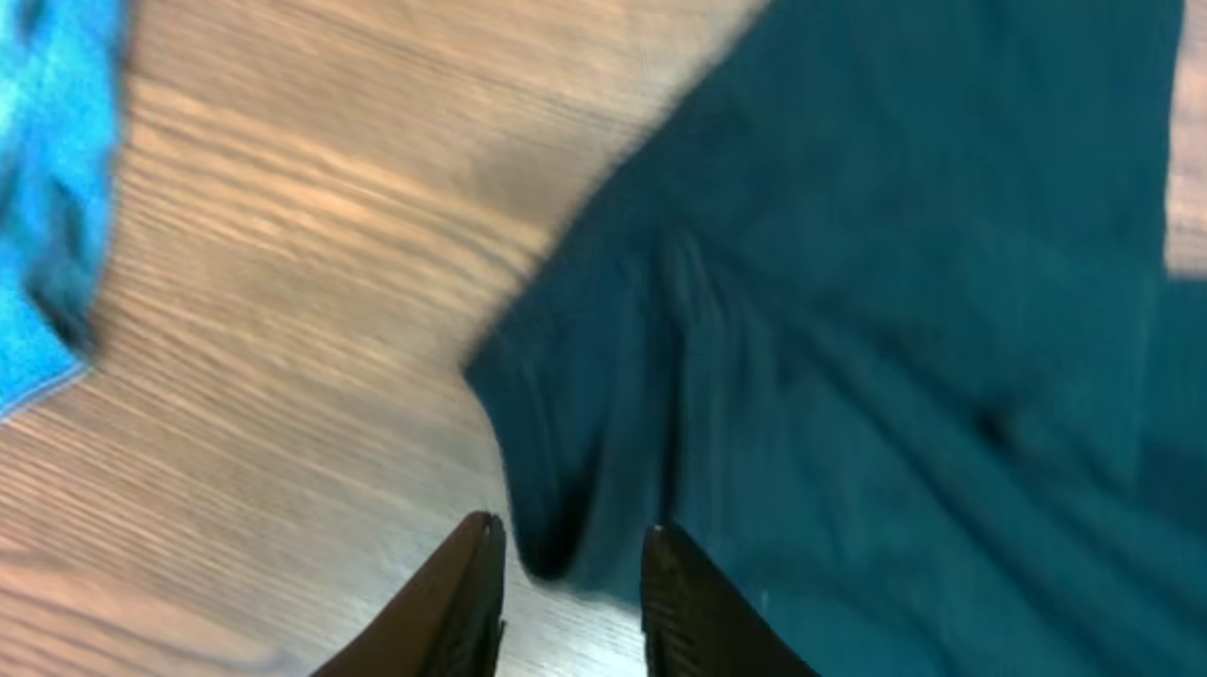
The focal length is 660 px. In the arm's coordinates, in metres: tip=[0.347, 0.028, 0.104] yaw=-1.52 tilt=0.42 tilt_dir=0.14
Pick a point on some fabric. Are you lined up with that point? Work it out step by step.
Fabric: at (25, 33)
Spot straight below the gripper: (589, 409)
Error right in the picture ≈ -0.165 m
Error up in the picture ≈ 0.111 m
Picture right, in the arm's axes = (cos(yaw), sin(yaw)) = (cos(-1.52), sin(-1.52)) = (0.051, -0.999)
Picture up, in the arm's axes = (-sin(yaw), cos(yaw)) = (0.999, 0.051)
Move = error right * picture right + error up * picture up = -0.165 * (0.051, -0.999) + 0.111 * (0.999, 0.051) = (0.102, 0.170) m
Target = tip + move = (0.347, 0.028) + (0.102, 0.170) = (0.449, 0.198) m
Distance to move = sqrt(0.102^2 + 0.170^2) = 0.198 m
Lined up (within 0.02 m)? 0.198 >= 0.02, so no
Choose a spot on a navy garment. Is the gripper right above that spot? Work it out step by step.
Navy garment: at (852, 352)
Spot straight below the gripper: (589, 409)
Error right in the picture ≈ 0.082 m
Error up in the picture ≈ 0.020 m
Picture right, in the arm's axes = (cos(yaw), sin(yaw)) = (cos(-1.52), sin(-1.52)) = (0.051, -0.999)
Picture up, in the arm's axes = (-sin(yaw), cos(yaw)) = (0.999, 0.051)
Move = error right * picture right + error up * picture up = 0.082 * (0.051, -0.999) + 0.020 * (0.999, 0.051) = (0.024, -0.081) m
Target = tip + move = (0.347, 0.028) + (0.024, -0.081) = (0.371, -0.053) m
Distance to move = sqrt(0.024^2 + (-0.081)^2) = 0.084 m
Lined up (within 0.02 m)? 0.084 >= 0.02, so no
